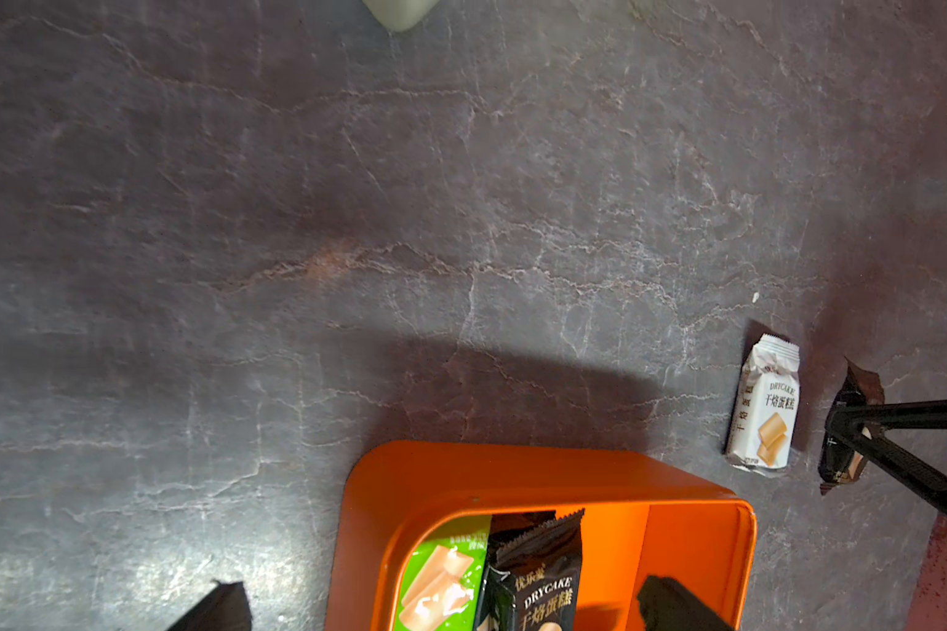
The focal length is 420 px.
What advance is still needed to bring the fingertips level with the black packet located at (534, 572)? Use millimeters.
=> about 51 millimeters
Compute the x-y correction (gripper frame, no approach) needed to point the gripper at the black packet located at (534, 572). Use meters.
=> right: 0.036 meters and down: 0.057 meters
